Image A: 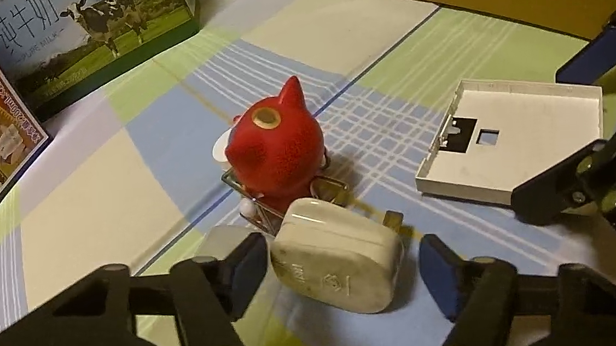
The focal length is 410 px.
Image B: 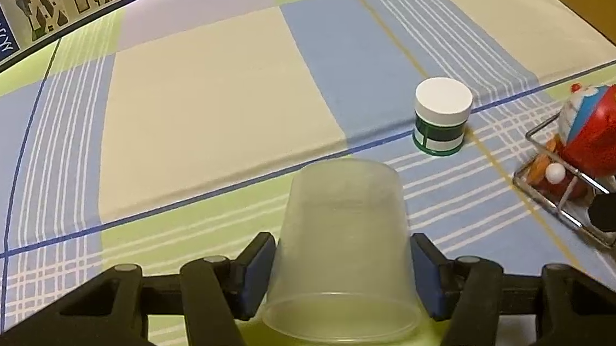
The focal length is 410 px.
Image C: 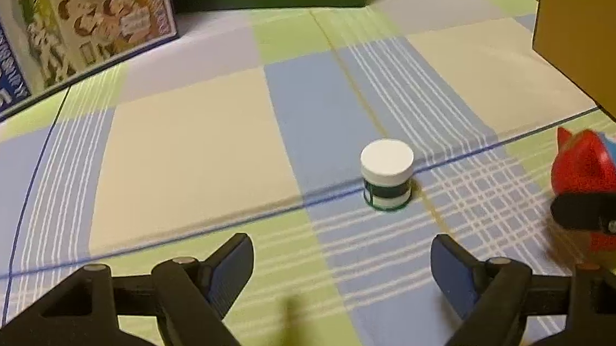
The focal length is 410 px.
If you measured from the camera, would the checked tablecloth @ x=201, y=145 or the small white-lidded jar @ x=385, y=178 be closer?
small white-lidded jar

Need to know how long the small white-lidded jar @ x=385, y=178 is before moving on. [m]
0.042

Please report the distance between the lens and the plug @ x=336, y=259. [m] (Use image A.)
0.142

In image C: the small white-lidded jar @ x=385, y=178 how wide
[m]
0.029

